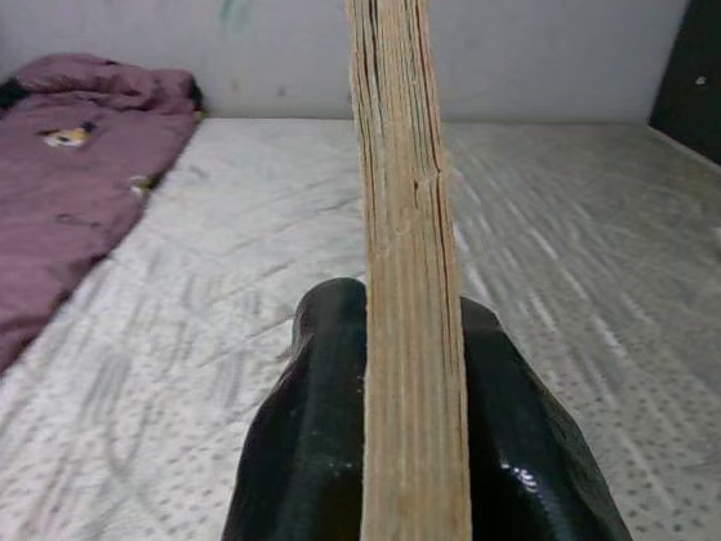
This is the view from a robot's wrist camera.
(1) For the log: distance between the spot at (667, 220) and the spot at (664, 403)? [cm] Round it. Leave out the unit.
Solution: 54
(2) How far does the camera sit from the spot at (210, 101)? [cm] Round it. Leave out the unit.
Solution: 142
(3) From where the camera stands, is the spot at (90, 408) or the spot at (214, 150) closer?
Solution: spot at (90, 408)
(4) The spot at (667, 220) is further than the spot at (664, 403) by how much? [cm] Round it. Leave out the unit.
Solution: 41
